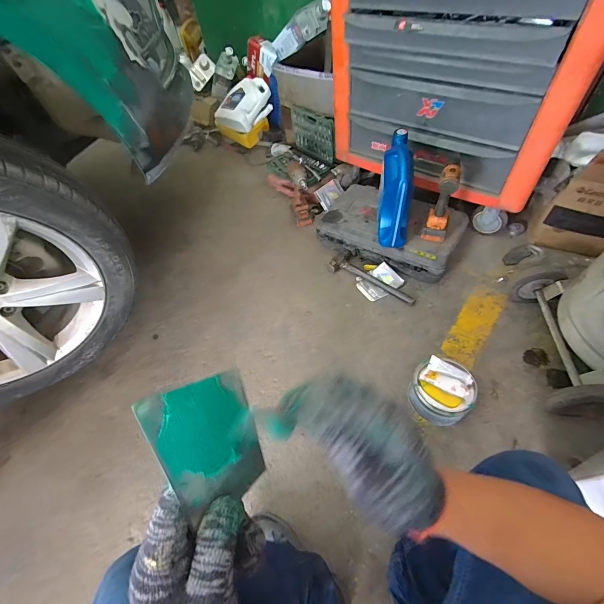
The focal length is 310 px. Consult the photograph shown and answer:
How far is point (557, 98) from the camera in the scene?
0.751 meters

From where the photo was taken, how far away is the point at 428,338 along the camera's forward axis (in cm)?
98.5

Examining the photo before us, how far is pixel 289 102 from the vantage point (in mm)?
1352

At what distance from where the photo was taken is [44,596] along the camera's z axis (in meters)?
0.661

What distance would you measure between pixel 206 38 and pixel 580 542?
2300 mm

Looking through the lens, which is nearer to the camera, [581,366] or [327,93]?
[581,366]

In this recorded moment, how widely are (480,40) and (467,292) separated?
0.689m

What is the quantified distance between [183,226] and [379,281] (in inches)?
35.77

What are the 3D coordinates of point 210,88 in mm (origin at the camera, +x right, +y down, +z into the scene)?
(-500, -1165, 1692)

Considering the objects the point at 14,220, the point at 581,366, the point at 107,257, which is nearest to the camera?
the point at 14,220

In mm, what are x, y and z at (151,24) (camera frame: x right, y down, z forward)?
(-354, -653, 728)

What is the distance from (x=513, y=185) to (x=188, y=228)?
4.129 feet

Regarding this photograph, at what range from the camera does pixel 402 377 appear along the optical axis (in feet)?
2.941

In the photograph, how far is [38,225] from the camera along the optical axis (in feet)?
1.952

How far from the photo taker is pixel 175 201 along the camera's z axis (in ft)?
5.022

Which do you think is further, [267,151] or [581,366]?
[267,151]

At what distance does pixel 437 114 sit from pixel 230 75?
1.199m

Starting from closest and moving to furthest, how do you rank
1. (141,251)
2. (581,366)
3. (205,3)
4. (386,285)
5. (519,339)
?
(581,366), (519,339), (386,285), (141,251), (205,3)

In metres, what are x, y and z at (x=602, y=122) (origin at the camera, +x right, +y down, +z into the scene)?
(0.972, -0.580, 1.002)

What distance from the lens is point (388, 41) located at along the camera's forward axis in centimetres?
90.9

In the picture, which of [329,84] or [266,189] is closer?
[329,84]

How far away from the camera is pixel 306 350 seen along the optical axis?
3.290 ft

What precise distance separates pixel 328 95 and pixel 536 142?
0.739 meters
